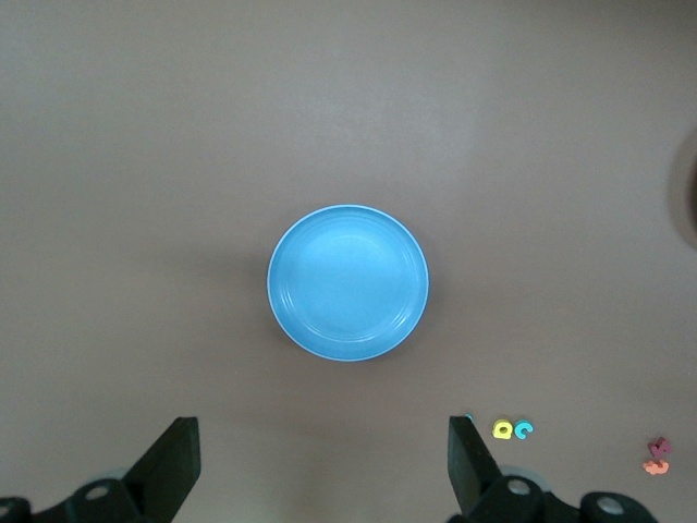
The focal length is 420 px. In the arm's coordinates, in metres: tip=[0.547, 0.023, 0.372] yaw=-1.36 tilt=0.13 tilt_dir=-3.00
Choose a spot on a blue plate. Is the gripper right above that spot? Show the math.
Blue plate: at (349, 283)
Going straight down, the gripper lands at: (345, 251)
Error right in the image: about 0.002 m
Error up in the image: about -0.041 m
Image right, in the arm's axes = (cos(yaw), sin(yaw)) = (cos(-1.36), sin(-1.36)) = (0.209, -0.978)
Image up, in the arm's axes = (-sin(yaw), cos(yaw)) = (0.978, 0.209)
Move = error right * image right + error up * image up = 0.002 * (0.209, -0.978) + (-0.041) * (0.978, 0.209) = (-0.040, -0.011) m
Target = tip + move = (0.547, 0.023) + (-0.040, -0.011) = (0.507, 0.012) m
Distance to move = sqrt((-0.040)^2 + (-0.011)^2) = 0.041 m
Lined up (within 0.02 m)? 0.041 >= 0.02, so no
